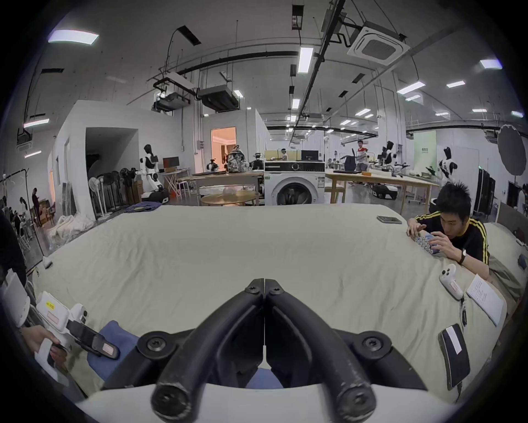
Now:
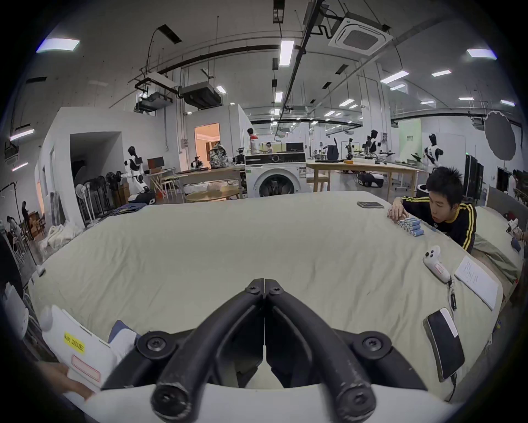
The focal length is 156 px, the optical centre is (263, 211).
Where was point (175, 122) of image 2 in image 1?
[192, 123]
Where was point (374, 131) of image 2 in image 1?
[389, 143]
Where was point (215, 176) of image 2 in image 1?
[232, 180]
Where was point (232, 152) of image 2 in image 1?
[248, 157]
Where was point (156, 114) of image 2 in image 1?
[173, 115]
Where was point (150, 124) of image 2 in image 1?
[166, 123]
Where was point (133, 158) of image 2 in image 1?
[149, 156]
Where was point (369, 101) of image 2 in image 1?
[385, 111]
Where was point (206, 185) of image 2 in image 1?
[222, 189]
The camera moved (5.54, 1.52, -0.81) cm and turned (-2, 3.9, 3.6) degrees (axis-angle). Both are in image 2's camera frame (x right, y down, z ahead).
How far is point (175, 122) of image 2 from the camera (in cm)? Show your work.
Same point in image 1: (192, 123)
Lens distortion: too large to triangulate
Depth by eye ≈ 487.9 cm
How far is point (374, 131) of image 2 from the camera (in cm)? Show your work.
Same point in image 1: (389, 143)
Lens distortion: too large to triangulate
Depth by eye ≈ 314.2 cm
